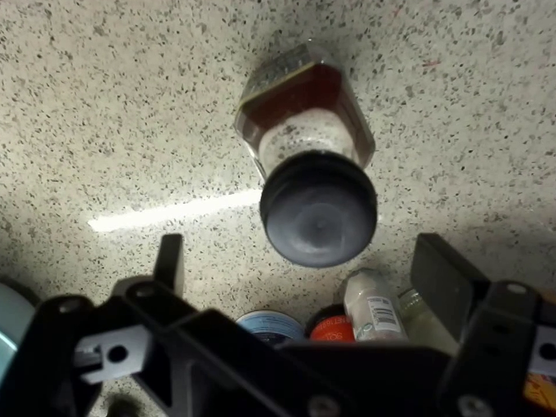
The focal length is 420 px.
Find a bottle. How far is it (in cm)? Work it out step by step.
Position in the image: (369, 302)
Edges: (348, 314), (395, 300)
Apparent size = sqrt((395 - 348)^2 + (314 - 300)^2) = 49 px
True size: about 4.1 cm
Depth = focal length * true size / apparent size = 420 * 4.1 / 49 = 35.1 cm
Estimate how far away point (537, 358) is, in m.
0.113
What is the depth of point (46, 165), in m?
0.390
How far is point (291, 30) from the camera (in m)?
0.315
